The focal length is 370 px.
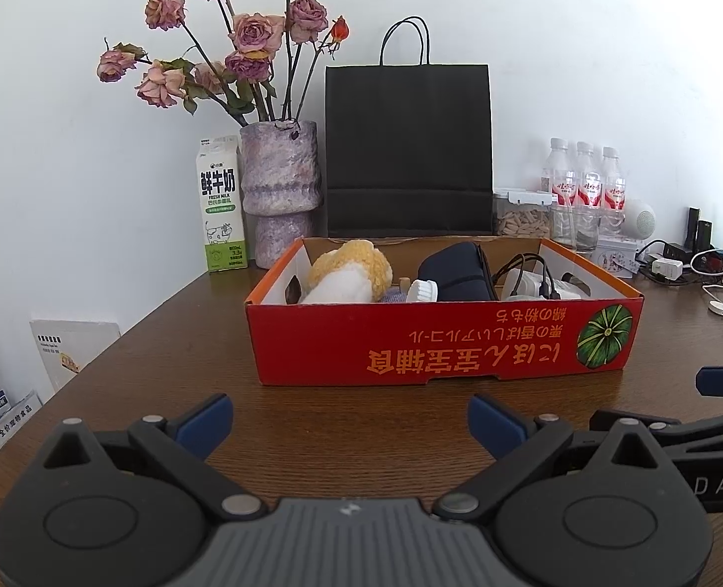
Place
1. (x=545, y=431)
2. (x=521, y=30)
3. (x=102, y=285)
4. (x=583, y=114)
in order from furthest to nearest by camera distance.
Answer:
(x=102, y=285), (x=583, y=114), (x=521, y=30), (x=545, y=431)

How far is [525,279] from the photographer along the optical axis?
0.333m

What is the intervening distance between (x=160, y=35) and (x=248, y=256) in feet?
1.768

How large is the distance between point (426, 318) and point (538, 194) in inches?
15.66

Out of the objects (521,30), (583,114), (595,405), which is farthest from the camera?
(583,114)

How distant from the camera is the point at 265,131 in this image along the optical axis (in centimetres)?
51.1

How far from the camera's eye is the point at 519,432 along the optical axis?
9.6 cm

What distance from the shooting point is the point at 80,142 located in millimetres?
636

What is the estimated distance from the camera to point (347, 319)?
0.846ft

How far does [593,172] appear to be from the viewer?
57.3 centimetres

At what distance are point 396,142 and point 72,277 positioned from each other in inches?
33.75

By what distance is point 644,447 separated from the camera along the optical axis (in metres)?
0.067

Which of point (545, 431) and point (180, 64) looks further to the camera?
point (180, 64)

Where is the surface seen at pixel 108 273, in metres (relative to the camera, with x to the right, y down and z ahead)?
(-0.607, -0.052, 0.743)

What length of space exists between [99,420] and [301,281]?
0.262 meters

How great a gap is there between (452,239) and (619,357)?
25.8cm

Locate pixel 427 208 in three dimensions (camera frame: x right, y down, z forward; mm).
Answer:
(100, -129, 551)

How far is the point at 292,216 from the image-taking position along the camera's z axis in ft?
1.878

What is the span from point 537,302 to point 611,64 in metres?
0.676

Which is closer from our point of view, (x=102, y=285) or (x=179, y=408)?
(x=179, y=408)

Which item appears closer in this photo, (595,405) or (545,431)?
(545,431)

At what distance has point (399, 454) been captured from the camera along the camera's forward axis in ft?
0.696

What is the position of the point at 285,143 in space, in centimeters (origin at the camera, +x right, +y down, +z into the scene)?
(-11.3, -22.7, 52.0)
